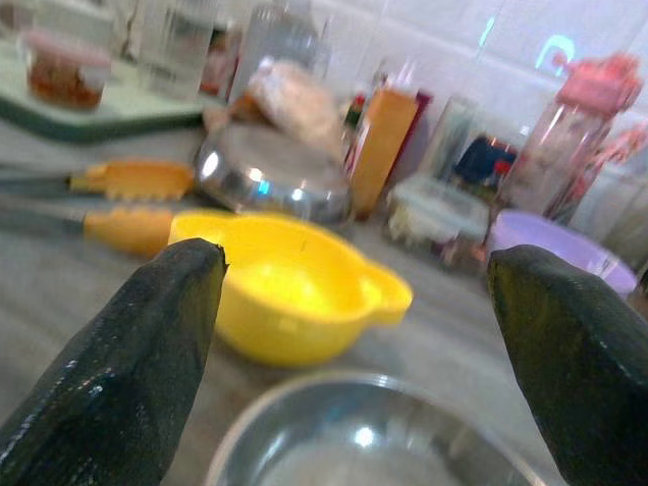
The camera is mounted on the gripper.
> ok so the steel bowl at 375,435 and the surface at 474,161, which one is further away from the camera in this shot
surface at 474,161
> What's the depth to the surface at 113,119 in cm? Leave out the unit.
42.5
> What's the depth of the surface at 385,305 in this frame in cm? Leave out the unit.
23.3
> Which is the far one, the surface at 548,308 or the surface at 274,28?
surface at 274,28
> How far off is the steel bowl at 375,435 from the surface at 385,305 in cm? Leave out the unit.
7.0
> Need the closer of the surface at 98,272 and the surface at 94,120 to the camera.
surface at 98,272
